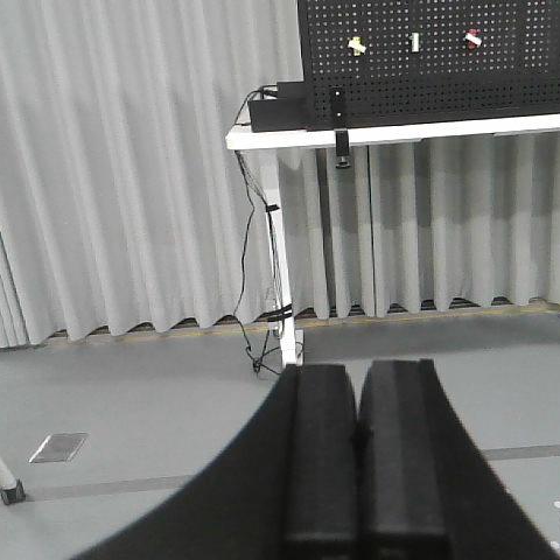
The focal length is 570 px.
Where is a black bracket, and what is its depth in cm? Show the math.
Location: (338, 107)
Endpoints: (337, 87), (343, 169)
Size in the image = √((343 - 337)² + (169 - 87)²) = 82 px
Actual size ≈ 17.9 cm
Depth = focal length · actual size / size in the image = 570 · 17.9 / 82 = 124.4 cm
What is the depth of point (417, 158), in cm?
205.9
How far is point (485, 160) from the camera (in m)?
2.034
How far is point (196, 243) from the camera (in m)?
2.106
